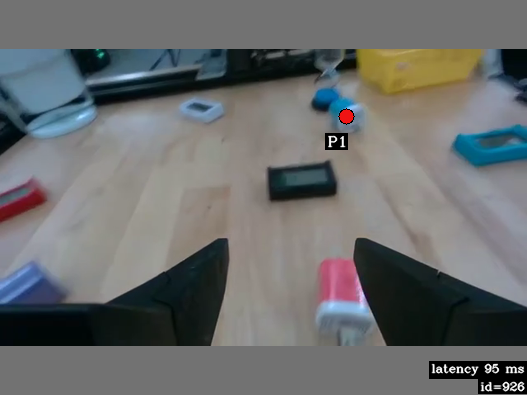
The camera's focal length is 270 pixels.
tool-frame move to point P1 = 0.080 m right, then 0.042 m up, then 0.218 m forward
